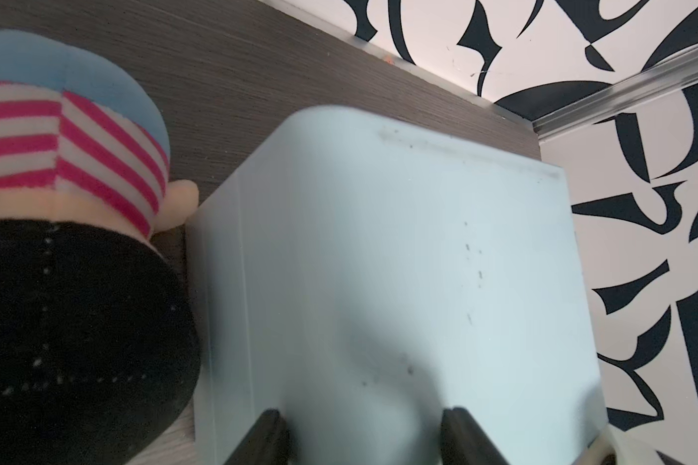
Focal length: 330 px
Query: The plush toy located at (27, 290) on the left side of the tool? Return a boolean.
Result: true
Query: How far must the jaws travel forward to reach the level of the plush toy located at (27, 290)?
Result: 19 millimetres in the pointing direction.
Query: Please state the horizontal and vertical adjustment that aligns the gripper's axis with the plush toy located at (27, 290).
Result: Move 97 millimetres to the left and 32 millimetres up.
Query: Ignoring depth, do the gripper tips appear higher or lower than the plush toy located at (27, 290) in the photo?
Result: The gripper tips are lower in the photo.
